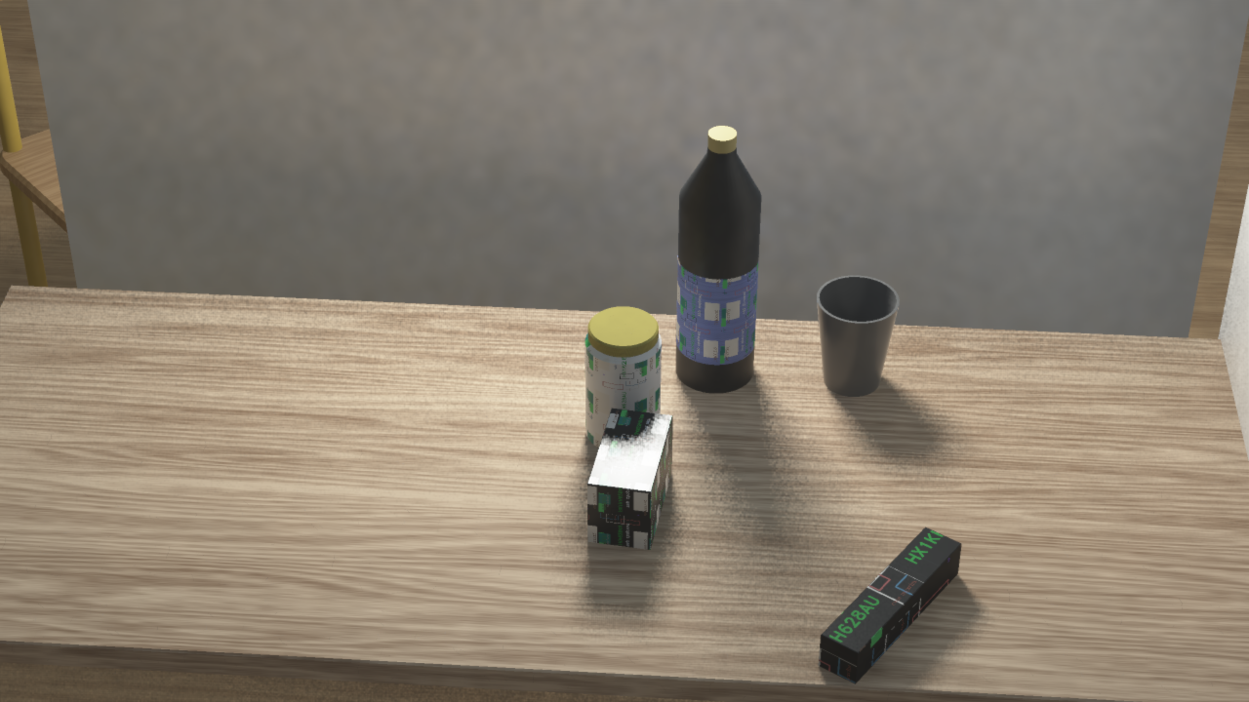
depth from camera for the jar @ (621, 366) 2.37 m
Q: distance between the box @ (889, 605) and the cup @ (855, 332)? 0.37 m
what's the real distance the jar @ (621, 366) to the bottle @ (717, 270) 0.16 m
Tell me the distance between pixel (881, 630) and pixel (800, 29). 0.83 m
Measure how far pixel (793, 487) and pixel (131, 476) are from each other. 0.70 m
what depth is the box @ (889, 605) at 2.20 m
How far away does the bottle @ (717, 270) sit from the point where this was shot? 2.43 m
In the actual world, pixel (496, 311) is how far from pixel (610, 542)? 0.43 m
